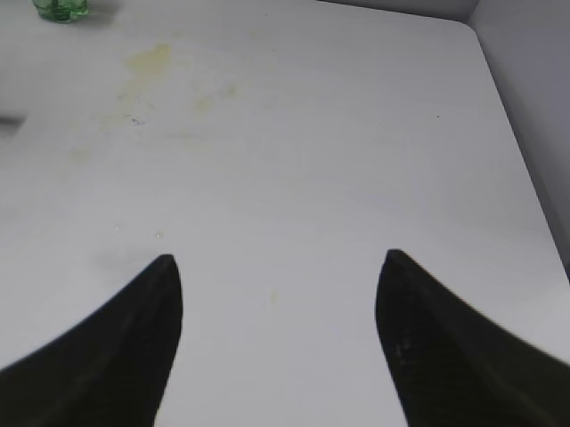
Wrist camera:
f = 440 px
the spot at (451, 125) distance to camera ... 485 mm
camera distance difference the spot at (444, 176) vs the spot at (36, 312) ... 126 mm
distance from camera to the spot at (38, 337) ... 301 mm
direct distance the spot at (124, 407)–the spot at (415, 156) ... 411 mm
farther from camera (the spot at (124, 407) vs the spot at (415, 156)) ... The spot at (415, 156)
the spot at (294, 373) depth ... 305 mm
